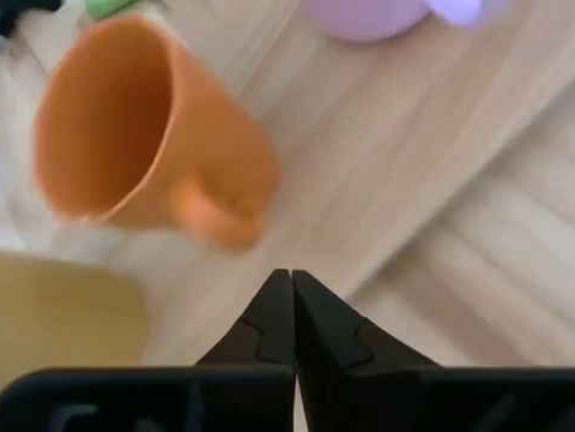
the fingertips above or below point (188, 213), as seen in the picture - Below
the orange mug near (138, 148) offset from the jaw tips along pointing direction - 0.114 meters
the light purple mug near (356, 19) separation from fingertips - 0.151 meters
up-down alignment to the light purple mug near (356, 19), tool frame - Up by 0.081 meters
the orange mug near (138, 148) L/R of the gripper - Left
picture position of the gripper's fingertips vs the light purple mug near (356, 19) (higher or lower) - Lower
